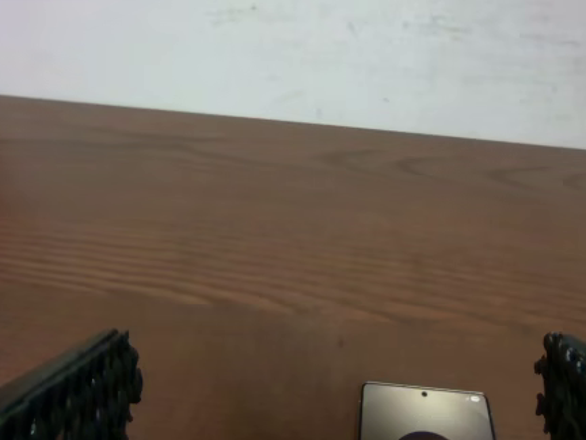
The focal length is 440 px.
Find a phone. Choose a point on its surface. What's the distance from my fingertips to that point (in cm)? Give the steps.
Where the fingertips would meet: at (344, 358), depth ≈ 9.5 cm
Phone: at (410, 416), depth ≈ 25.2 cm
Ahead = object depth − fingertip depth = 25.2 − 9.5 = 15.7 cm
Right of the fingertips ≈ 3.6 cm
Down from the fingertips ≈ 8.9 cm
Total distance = √(ahead² + right² + down²) = √(15.7² + 3.6² + 8.9²) = 18.4 cm
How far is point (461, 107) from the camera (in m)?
0.593
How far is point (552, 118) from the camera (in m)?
0.598
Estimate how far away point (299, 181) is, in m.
0.483
